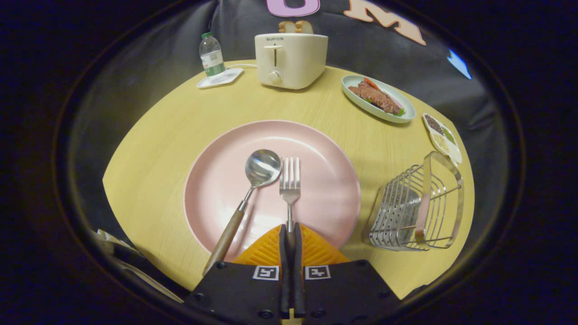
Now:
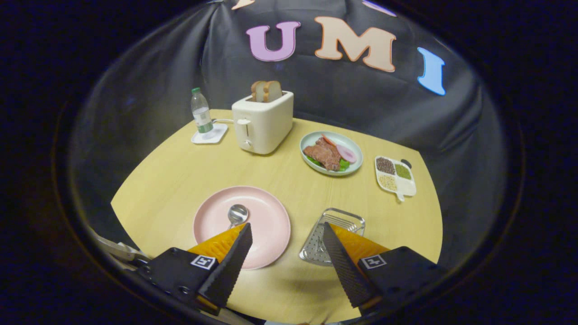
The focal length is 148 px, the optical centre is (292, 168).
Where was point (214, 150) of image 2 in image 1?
[226, 91]
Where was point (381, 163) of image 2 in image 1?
[430, 120]
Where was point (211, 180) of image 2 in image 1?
[220, 122]
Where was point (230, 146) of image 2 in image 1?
[247, 84]
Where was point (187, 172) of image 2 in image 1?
[188, 118]
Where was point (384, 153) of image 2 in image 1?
[429, 112]
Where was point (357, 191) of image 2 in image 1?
[416, 145]
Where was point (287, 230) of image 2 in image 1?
[351, 189]
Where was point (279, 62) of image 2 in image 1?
[304, 14]
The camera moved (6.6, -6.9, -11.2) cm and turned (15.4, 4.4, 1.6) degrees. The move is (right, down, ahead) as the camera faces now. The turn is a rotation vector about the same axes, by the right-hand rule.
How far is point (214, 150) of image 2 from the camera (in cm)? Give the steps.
Match in image 1: (226, 91)
Lens distortion: too large to triangulate
Depth ~ 45.9 cm
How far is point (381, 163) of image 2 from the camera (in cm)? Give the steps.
Match in image 1: (430, 120)
Lens distortion: too large to triangulate
Depth ~ 42.2 cm
